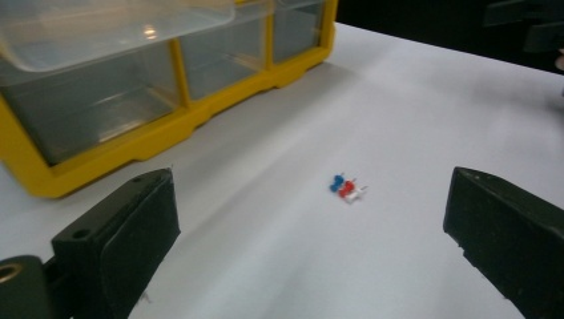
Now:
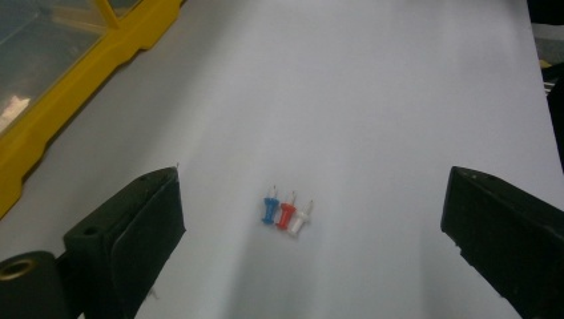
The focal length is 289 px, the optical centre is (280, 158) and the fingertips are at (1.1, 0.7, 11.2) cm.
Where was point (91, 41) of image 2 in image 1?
[250, 73]
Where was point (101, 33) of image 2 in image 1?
[258, 71]
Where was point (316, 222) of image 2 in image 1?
[367, 199]
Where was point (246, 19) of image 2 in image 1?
[348, 86]
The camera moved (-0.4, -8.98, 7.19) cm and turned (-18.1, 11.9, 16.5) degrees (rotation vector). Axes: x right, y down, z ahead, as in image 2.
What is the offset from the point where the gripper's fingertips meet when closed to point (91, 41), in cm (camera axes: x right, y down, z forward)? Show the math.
Match in image 1: (250, 73)
Lens distortion: small
With the camera's turn undone = (250, 73) rotated by (18.1, -11.9, -16.5) degrees = (133, -23)
Disparity in y = -23 - 41 = -64 px
Pixels from centre = -23 - 158 = -181 px
Depth = (focal length · move down - pixels from centre · move ahead) / disparity = (289 · (-8.98) - (-181) · 7.19) / (-64) = (-2595.22 - (-1301.39)) / (-64) = -1293.83 / (-64) = 20.2 cm
Right of the camera ≈ -13.4 cm
Down from the camera ≈ -8.3 cm
Offset = (right, down, depth) - fingertips = (-13.4, -8.3, 20.2) - (1.1, 0.7, 11.2) = (-14.5, -9.0, 9.0) cm
Between the fingers? no
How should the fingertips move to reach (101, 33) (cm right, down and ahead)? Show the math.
Match in image 1: (258, 71)
Lens distortion: small
With the camera's turn undone = (258, 71) rotated by (18.1, -11.9, -16.5) degrees = (142, -28)
Disparity in y = -28 - 33 = -61 px
Pixels from centre = -28 - 158 = -186 px
Depth = (focal length · move down - pixels from centre · move ahead) / disparity = (289 · (-8.98) - (-186) · 7.19) / (-61) = (-2595.22 - (-1337.34)) / (-61) = -1257.88 / (-61) = 20.6 cm
Right of the camera ≈ -12.9 cm
Down from the camera ≈ -9.1 cm
Offset = (right, down, depth) - fingertips = (-12.9, -9.1, 20.6) - (1.1, 0.7, 11.2) = (-14.0, -9.8, 9.4) cm
Between the fingers? no
